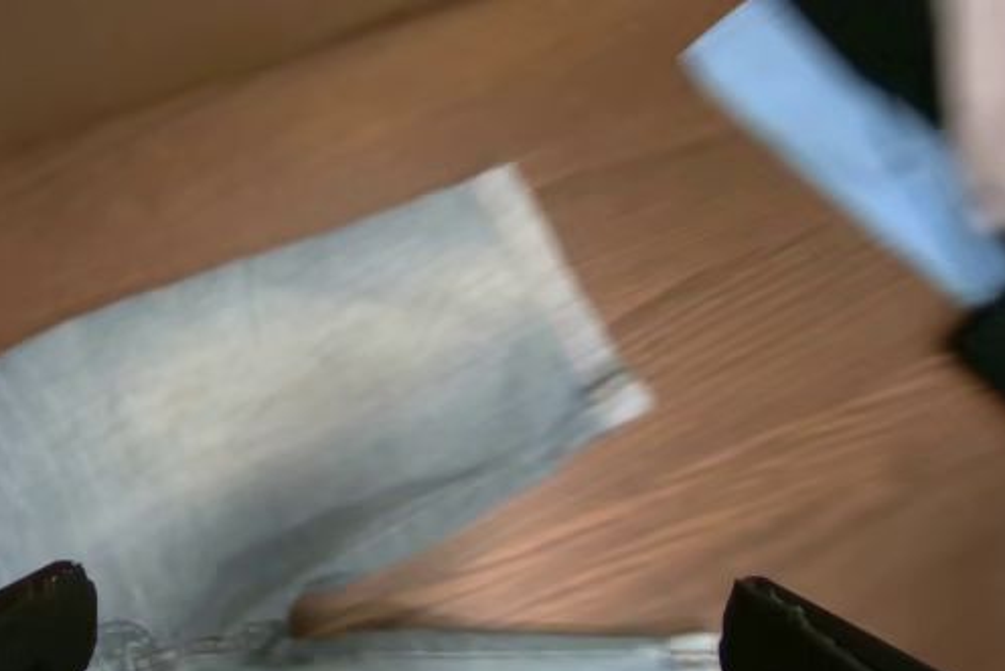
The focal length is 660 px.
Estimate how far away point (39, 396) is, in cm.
41.8
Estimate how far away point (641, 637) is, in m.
0.418
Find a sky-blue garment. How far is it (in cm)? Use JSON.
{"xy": [841, 130], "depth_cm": 48.8}
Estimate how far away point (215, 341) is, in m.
0.432
